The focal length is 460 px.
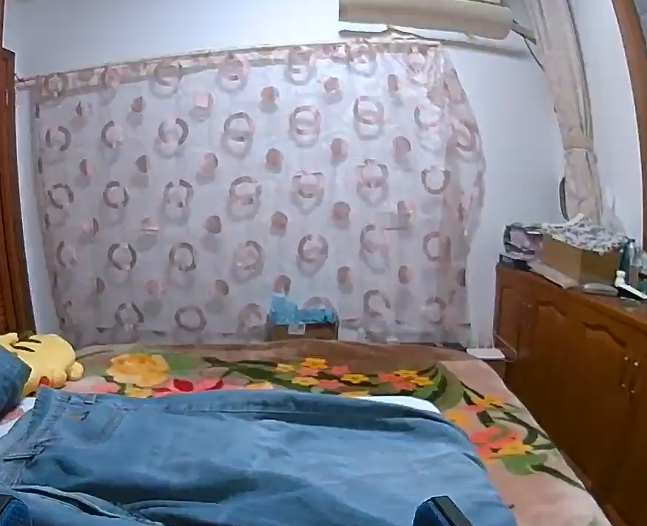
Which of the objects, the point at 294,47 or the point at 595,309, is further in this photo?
the point at 294,47

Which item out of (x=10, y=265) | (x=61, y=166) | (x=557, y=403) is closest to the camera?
(x=10, y=265)

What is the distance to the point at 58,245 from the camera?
7.196 ft

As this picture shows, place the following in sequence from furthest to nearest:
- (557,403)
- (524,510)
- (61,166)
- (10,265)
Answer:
(61,166) > (557,403) > (10,265) > (524,510)

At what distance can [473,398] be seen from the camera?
1.160 metres

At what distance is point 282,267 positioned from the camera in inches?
88.08

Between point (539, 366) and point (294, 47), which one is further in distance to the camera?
point (294, 47)

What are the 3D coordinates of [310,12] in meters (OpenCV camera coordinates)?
(0.008, -1.309, 2.189)

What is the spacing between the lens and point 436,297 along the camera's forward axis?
223.7 cm

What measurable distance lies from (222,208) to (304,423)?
1.901 m

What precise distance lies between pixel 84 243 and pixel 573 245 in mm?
2262

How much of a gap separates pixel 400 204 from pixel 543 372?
3.255ft

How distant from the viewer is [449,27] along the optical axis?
6.932 feet

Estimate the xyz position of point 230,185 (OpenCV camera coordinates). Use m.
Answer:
(-0.430, -0.377, 2.213)

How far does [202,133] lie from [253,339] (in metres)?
1.041

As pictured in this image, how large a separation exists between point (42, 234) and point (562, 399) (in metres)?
2.557

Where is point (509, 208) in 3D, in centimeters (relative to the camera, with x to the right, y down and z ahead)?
(94.2, -31.3, 224.0)

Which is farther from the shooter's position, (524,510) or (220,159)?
(220,159)

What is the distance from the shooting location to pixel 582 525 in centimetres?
47.2

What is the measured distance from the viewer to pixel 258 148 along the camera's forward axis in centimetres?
221.1

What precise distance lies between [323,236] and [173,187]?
2.484ft

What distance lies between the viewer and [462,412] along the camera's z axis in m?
0.994

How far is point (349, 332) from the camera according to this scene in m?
2.230
